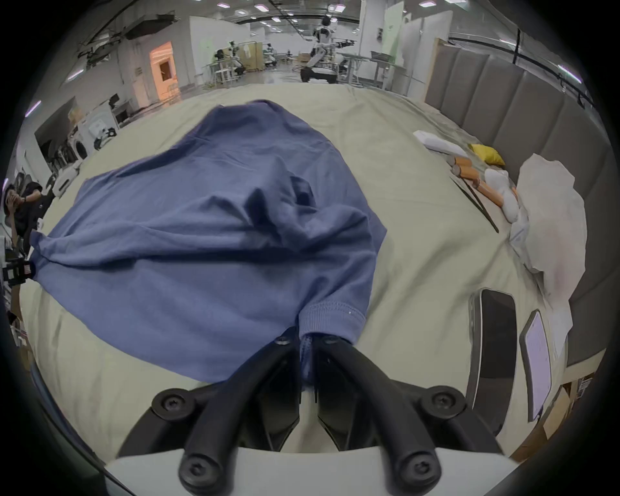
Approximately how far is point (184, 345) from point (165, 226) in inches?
4.23

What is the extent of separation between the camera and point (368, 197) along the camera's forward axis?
0.183 meters

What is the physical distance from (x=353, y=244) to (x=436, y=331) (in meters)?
0.100

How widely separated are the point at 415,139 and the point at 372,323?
350 mm

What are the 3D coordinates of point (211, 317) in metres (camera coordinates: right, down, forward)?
(-0.071, 0.049, 0.114)

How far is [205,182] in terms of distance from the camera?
0.603ft

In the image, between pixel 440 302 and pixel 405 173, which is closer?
pixel 440 302

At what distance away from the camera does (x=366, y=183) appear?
194 mm

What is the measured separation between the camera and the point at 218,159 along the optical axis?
20.8cm

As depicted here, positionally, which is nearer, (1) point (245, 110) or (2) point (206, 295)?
(2) point (206, 295)

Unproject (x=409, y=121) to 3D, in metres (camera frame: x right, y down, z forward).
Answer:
(0.248, -0.316, 0.342)

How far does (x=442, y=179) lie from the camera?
0.712ft

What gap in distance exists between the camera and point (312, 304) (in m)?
0.115

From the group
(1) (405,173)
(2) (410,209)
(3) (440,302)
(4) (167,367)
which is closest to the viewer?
(4) (167,367)

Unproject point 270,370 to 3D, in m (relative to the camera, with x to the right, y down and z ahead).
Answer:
(-0.016, 0.049, 0.063)

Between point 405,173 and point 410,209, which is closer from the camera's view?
point 410,209

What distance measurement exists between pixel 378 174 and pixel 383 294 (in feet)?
0.488

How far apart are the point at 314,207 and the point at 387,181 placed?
10.9cm

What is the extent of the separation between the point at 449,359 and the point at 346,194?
0.176 meters

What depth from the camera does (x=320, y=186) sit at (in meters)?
0.175

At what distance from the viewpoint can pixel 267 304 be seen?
0.121 metres

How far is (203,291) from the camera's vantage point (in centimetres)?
12.4

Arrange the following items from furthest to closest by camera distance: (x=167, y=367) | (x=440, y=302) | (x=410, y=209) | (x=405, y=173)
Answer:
(x=405, y=173) > (x=410, y=209) > (x=440, y=302) > (x=167, y=367)
